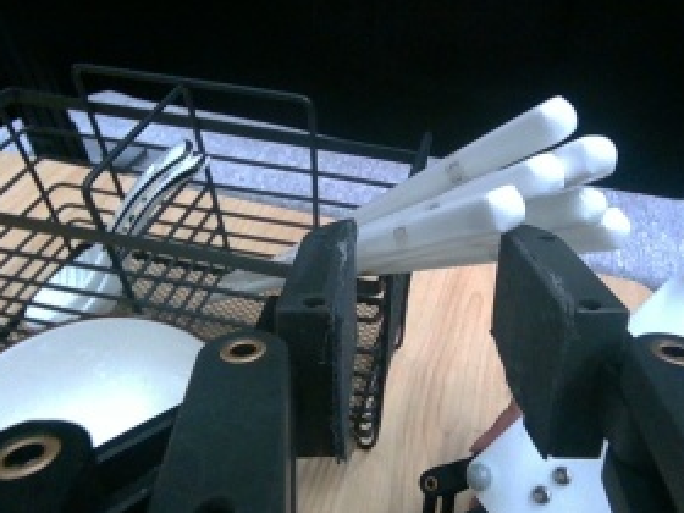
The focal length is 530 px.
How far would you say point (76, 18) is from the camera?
1319 mm

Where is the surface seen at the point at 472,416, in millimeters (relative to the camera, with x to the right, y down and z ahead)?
(70, 86, 281)

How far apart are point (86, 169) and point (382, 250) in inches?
15.02

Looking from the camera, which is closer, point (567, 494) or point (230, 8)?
point (567, 494)

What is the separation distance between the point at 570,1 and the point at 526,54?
12.3 cm

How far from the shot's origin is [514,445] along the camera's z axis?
133 millimetres

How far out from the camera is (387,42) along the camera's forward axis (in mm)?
1097

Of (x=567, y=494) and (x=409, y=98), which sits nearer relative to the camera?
(x=567, y=494)

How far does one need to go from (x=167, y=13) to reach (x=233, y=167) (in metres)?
0.410

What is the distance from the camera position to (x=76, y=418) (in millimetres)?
181

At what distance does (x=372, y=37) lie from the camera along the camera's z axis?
3.609 feet

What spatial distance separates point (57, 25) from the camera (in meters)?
1.286

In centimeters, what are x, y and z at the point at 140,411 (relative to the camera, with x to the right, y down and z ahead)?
(-6.7, 5.2, 18.3)

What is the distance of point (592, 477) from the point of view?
12.7cm

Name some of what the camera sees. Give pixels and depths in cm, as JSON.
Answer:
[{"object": "white handles", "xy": [497, 186], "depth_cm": 9.9}, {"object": "white bowl", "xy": [69, 396], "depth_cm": 18.3}]

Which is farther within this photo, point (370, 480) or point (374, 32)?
point (374, 32)

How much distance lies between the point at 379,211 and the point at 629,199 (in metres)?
1.499

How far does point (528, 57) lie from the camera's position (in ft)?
3.356
